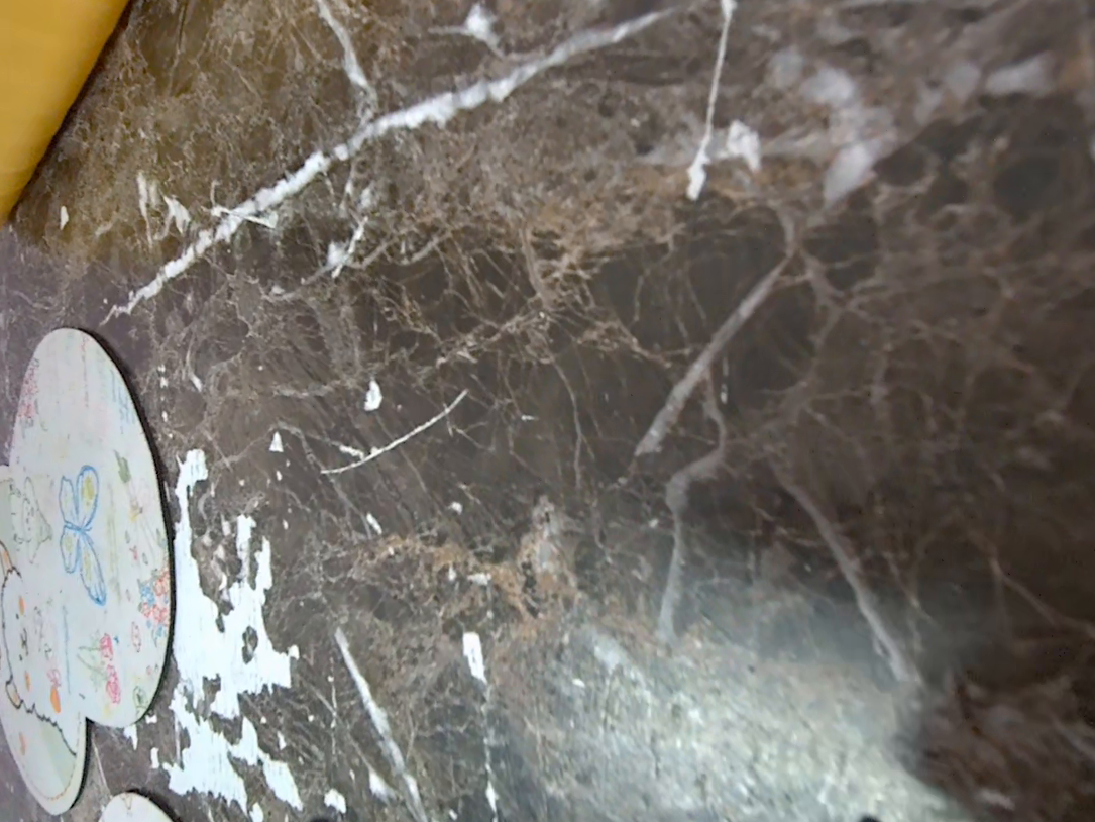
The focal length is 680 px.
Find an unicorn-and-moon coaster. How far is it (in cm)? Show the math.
Location: (78, 606)
Endpoints: (58, 330), (84, 735)
Apparent span = √((84 - 58)² + (735 - 330)²) = 406 px
True span ≈ 18.4 cm
Distance from the camera = focal length · true span / apparent span = 680 · 18.4 / 406 = 30.8 cm
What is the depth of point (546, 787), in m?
0.16
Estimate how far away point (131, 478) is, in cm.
27.5
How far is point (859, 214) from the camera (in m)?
0.11
